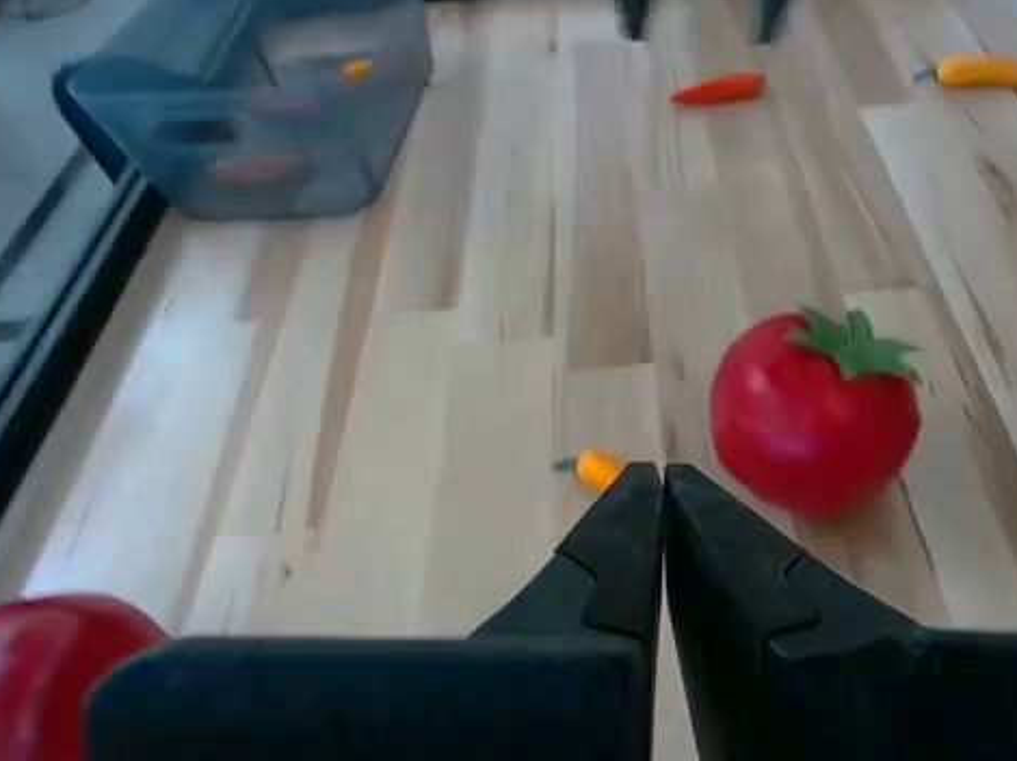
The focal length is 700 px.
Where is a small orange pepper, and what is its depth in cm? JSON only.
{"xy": [593, 465], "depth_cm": 26.5}
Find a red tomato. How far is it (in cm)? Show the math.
Pixel: (816, 407)
Edges: (713, 408), (918, 417)
Span in pixels = √((918 - 713)² + (417 - 408)²) = 205 px
True span ≈ 6.4 cm
Distance from the camera = focal length × true span / span in pixels = 700 × 6.4 / 205 = 21.9 cm
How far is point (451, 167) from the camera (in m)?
0.406
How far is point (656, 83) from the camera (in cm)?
43.8
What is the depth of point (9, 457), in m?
0.298
